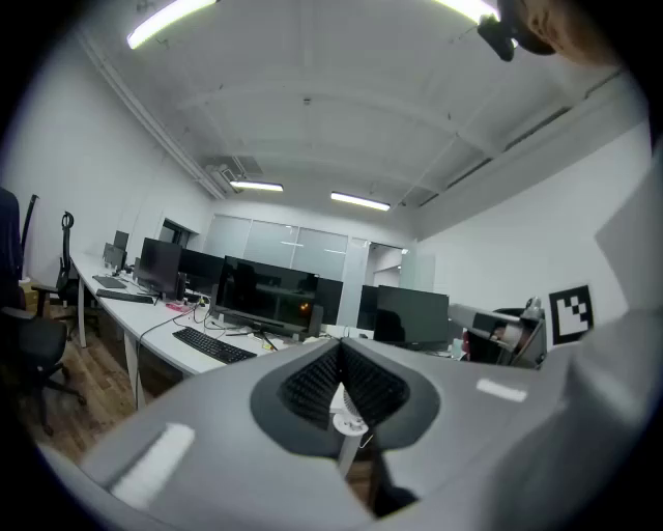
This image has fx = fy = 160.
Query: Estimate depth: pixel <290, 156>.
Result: 250.1 cm
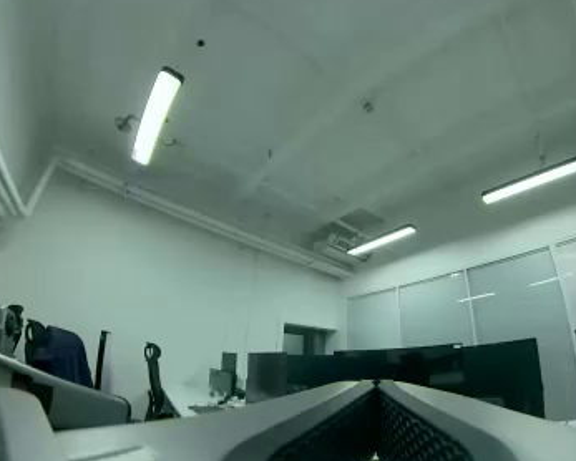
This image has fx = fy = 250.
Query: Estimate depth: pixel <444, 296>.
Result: 281.8 cm
